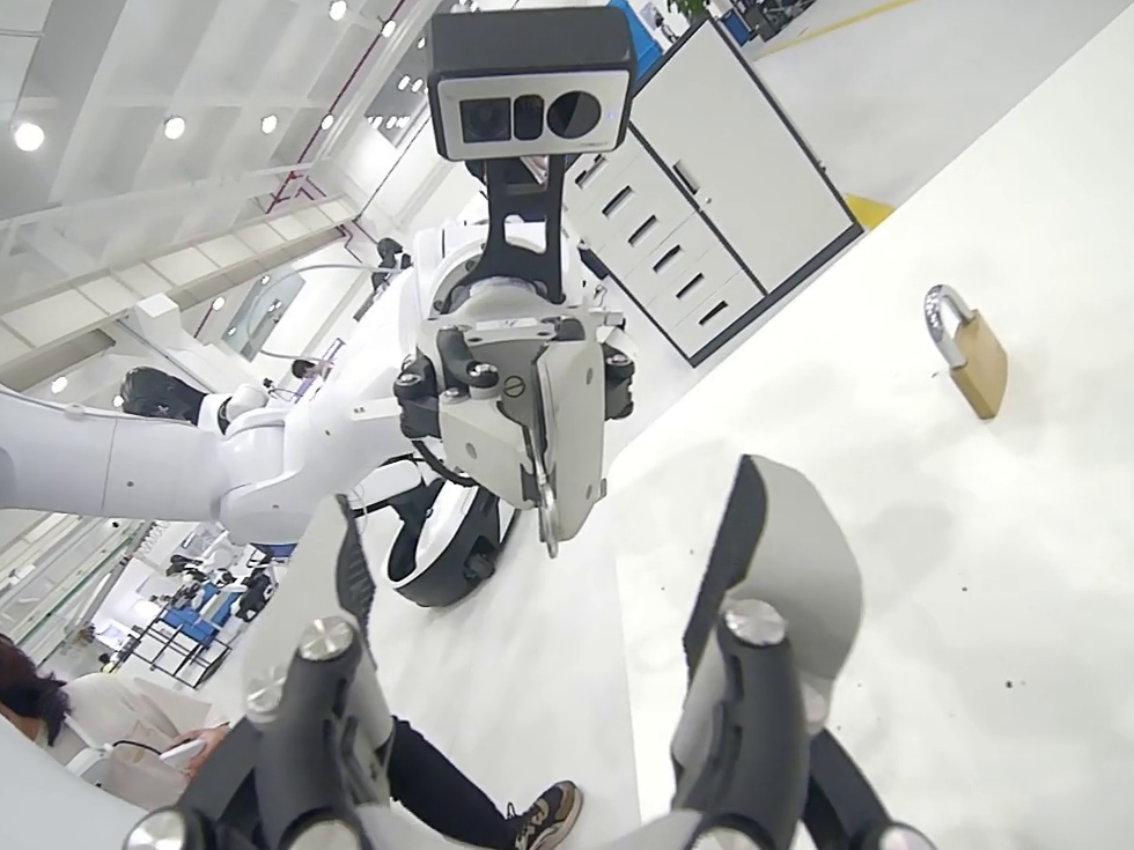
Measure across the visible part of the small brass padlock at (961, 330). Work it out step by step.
Actual size ≈ 6.4 cm
Edges: (938, 286), (1000, 406)
Apparent size = √((1000 - 938)² + (406 - 286)²) = 135 px
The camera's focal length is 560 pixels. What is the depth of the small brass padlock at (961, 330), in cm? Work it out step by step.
Distance from the camera = focal length × actual size / apparent size = 560 × 6.4 / 135 = 26.5 cm
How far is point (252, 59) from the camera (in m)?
4.198
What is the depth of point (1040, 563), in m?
0.203
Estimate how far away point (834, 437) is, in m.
0.336
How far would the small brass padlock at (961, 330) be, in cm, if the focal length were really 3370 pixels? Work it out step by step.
Distance from the camera = focal length × actual size / apparent size = 3370 × 6.4 / 135 = 159.8 cm
